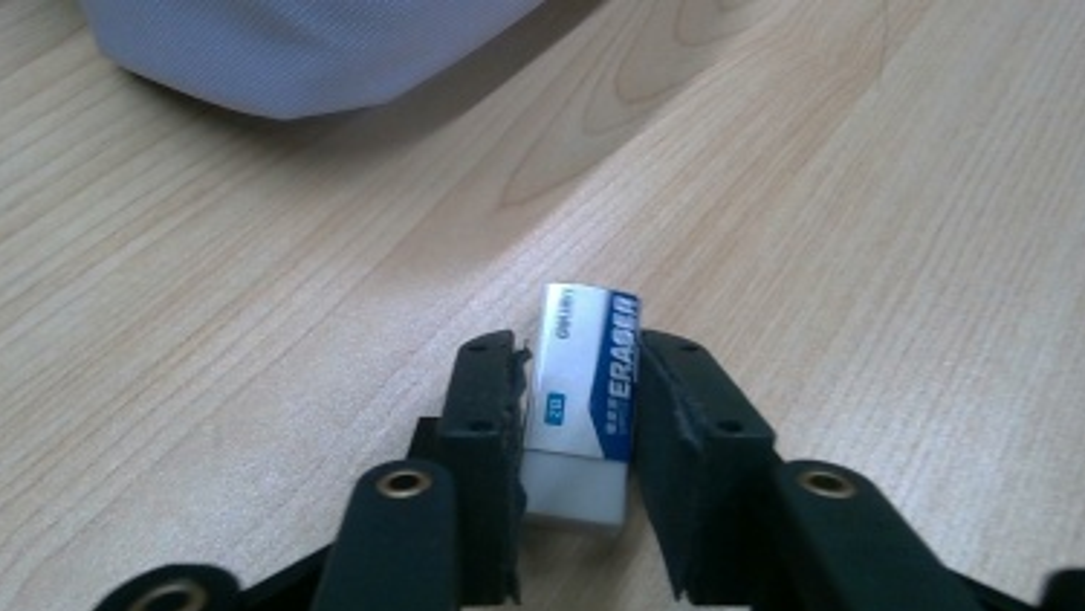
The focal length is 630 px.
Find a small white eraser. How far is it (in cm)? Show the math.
Position in the image: (585, 360)
Edge pixels: (569, 521), (593, 288)
Span in pixels = sqrt((593 - 569)^2 + (521 - 288)^2) = 234 px
Actual span ≈ 3.6 cm
Depth = focal length * actual span / span in pixels = 630 * 3.6 / 234 = 9.7 cm
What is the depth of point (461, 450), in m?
0.072
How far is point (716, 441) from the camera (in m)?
0.070
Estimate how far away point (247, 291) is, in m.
0.127
